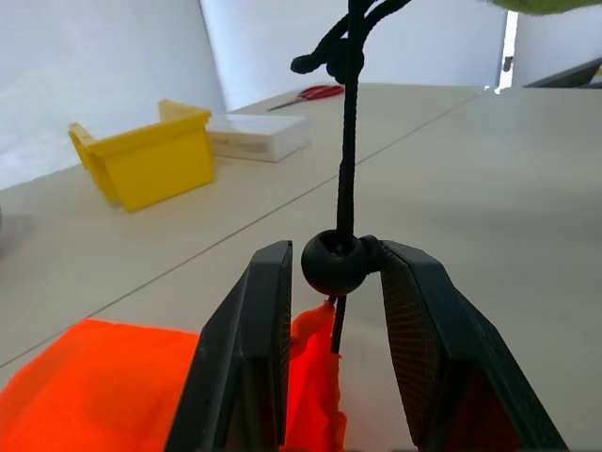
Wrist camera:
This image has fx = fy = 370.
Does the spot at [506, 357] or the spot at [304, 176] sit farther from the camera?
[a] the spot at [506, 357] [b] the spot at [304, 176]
[b] the spot at [304, 176]
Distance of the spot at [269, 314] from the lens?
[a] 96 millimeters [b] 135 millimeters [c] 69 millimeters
[c] 69 millimeters
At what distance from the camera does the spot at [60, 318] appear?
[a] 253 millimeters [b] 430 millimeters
[a] 253 millimeters
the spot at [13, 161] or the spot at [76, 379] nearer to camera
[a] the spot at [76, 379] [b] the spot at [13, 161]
[a] the spot at [76, 379]
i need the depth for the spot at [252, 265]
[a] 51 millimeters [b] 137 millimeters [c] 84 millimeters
[c] 84 millimeters
